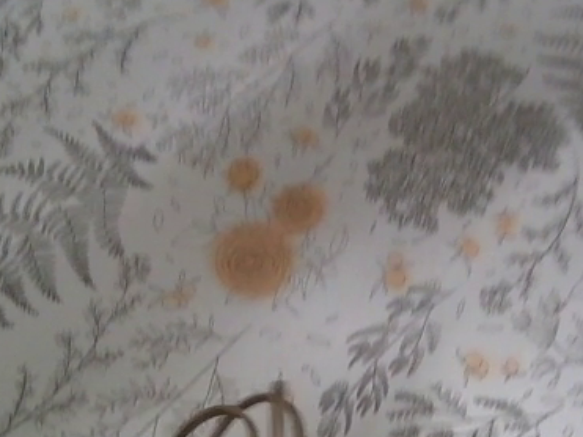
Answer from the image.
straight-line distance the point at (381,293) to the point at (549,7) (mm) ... 268
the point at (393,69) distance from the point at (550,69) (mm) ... 109
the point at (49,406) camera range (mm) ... 288
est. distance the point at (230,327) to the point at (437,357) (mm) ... 108
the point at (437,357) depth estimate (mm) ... 307
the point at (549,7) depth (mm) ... 450
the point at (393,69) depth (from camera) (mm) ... 411
